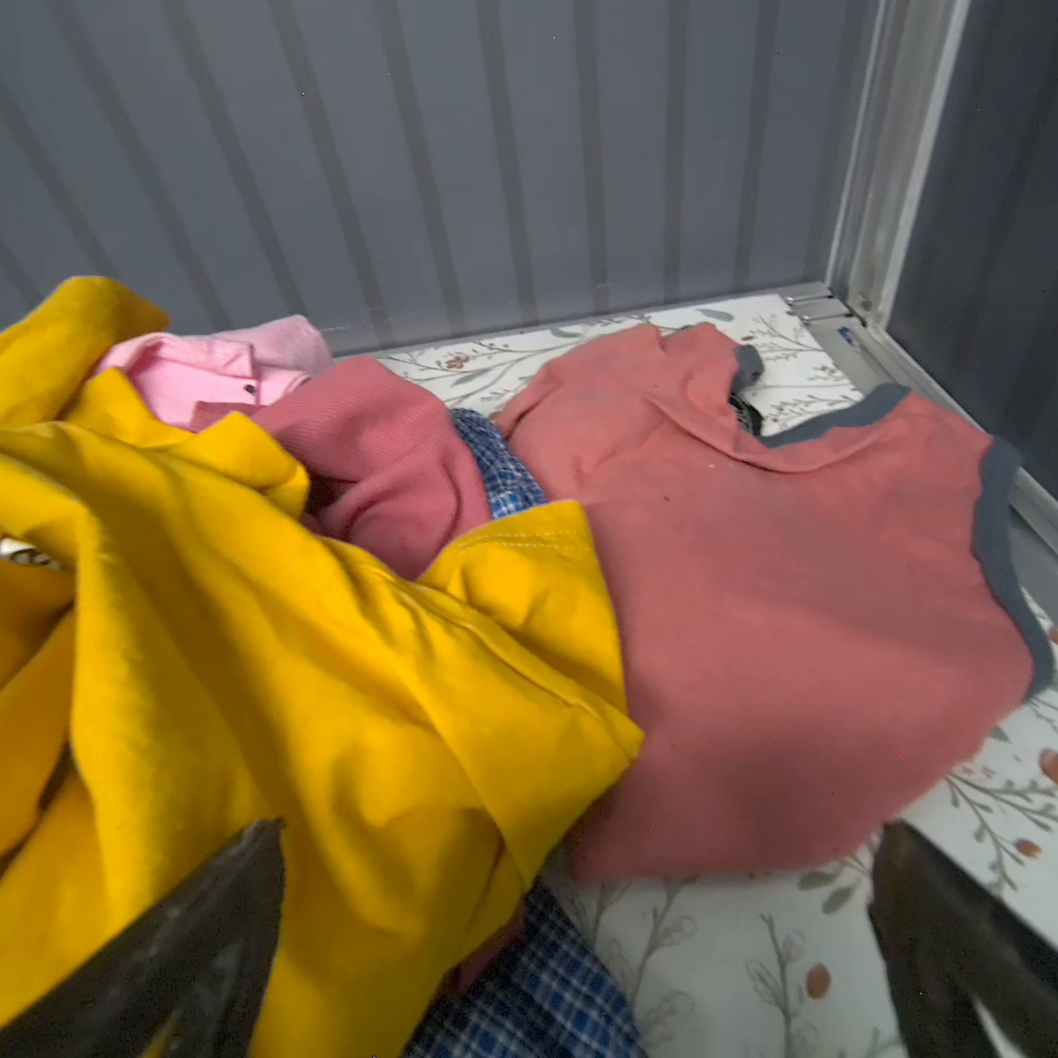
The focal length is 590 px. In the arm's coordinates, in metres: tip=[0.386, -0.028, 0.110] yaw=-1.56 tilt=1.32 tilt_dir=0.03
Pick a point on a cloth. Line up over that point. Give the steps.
Cloth: at (830, 648)
Where the gripper would land: (601, 1005)
Gap right in the picture ≈ 0.081 m
Gap up in the picture ≈ 0.082 m
Picture right, in the arm's axes = (cos(yaw), sin(yaw)) = (cos(-1.56), sin(-1.56)) = (0.011, -1.000)
Picture up, in the arm's axes = (-sin(yaw), cos(yaw)) = (1.000, 0.011)
Move = gap right × picture right + gap up × picture up = 0.081 × (0.011, -1.000) + 0.082 × (1.000, 0.011) = (0.083, -0.080) m
Target = tip + move = (0.386, -0.028) + (0.083, -0.080) = (0.469, -0.108) m
Distance to move = √(0.083² + (-0.080)²) = 0.115 m
Already lined up (within 0.02 m)? 0.115 ≥ 0.02, so no
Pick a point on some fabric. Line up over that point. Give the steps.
Fabric: at (513, 490)
Where the gripper would land: (601, 1005)
Gap right in the picture ≈ -0.026 m
Gap up in the picture ≈ 0.145 m
Picture right, in the arm's axes = (cos(yaw), sin(yaw)) = (cos(-1.56), sin(-1.56)) = (0.011, -1.000)
Picture up, in the arm's axes = (-sin(yaw), cos(yaw)) = (1.000, 0.011)
Move = gap right × picture right + gap up × picture up = -0.026 × (0.011, -1.000) + 0.145 × (1.000, 0.011) = (0.145, 0.028) m
Target = tip + move = (0.386, -0.028) + (0.145, 0.028) = (0.531, 0.000) m
Distance to move = √(0.145² + 0.028²) = 0.148 m
Already lined up (within 0.02 m)? 0.148 ≥ 0.02, so no
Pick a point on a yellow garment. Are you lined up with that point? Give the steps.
Yellow garment: at (249, 677)
Where the gripper would land: (601, 1005)
Gap right in the picture ≈ -0.078 m
Gap up in the picture ≈ 0.045 m
Picture right, in the arm's axes = (cos(yaw), sin(yaw)) = (cos(-1.56), sin(-1.56)) = (0.011, -1.000)
Picture up, in the arm's axes = (-sin(yaw), cos(yaw)) = (1.000, 0.011)
Move = gap right × picture right + gap up × picture up = -0.078 × (0.011, -1.000) + 0.045 × (1.000, 0.011) = (0.044, 0.078) m
Target = tip + move = (0.386, -0.028) + (0.044, 0.078) = (0.430, 0.050) m
Distance to move = √(0.044² + 0.078²) = 0.090 m
Lined up (within 0.02 m)? 0.090 ≥ 0.02, so no
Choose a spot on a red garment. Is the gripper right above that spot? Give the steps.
Red garment: at (360, 424)
Where the gripper would land: (601, 1005)
Gap right in the picture ≈ -0.083 m
Gap up in the picture ≈ 0.157 m
Picture right, in the arm's axes = (cos(yaw), sin(yaw)) = (cos(-1.56), sin(-1.56)) = (0.011, -1.000)
Picture up, in the arm's axes = (-sin(yaw), cos(yaw)) = (1.000, 0.011)
Move = gap right × picture right + gap up × picture up = -0.083 × (0.011, -1.000) + 0.157 × (1.000, 0.011) = (0.156, 0.085) m
Target = tip + move = (0.386, -0.028) + (0.156, 0.085) = (0.542, 0.057) m
Distance to move = √(0.156² + 0.085²) = 0.178 m
Lined up (within 0.02 m)? 0.178 ≥ 0.02, so no
